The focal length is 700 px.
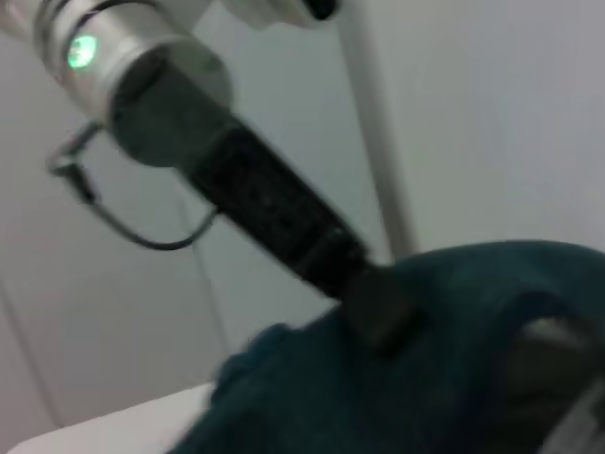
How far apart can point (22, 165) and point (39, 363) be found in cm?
41.3

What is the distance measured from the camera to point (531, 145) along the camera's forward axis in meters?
0.659

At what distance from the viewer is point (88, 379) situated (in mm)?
1461

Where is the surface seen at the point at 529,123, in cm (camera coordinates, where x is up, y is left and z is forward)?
(9.6, -21.0, 65.3)

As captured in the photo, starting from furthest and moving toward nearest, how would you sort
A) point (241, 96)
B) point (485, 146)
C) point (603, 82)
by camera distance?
point (241, 96) > point (485, 146) > point (603, 82)

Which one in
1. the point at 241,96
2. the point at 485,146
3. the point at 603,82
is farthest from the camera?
the point at 241,96

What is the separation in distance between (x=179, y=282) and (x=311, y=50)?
0.556 meters

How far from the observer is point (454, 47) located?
0.744 metres

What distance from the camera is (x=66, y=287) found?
4.595 feet

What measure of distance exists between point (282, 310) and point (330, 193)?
1.023 feet

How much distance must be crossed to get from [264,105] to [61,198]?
0.440 metres

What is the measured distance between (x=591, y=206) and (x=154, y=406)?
1.377 ft

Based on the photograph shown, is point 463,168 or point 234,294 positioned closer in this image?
point 463,168

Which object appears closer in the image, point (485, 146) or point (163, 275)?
point (485, 146)

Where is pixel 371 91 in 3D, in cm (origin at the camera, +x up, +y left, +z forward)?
(20.0, -10.2, 103.4)

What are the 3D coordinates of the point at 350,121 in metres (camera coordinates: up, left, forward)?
(0.189, -0.087, 1.249)

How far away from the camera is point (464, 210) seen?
33.45 inches

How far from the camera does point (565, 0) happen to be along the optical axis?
1.800 ft

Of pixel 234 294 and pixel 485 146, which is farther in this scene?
pixel 234 294

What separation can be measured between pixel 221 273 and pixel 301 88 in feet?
1.431

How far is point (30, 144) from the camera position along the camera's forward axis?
4.292 ft

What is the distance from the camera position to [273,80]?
4.053 feet

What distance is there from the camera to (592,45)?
0.536 m
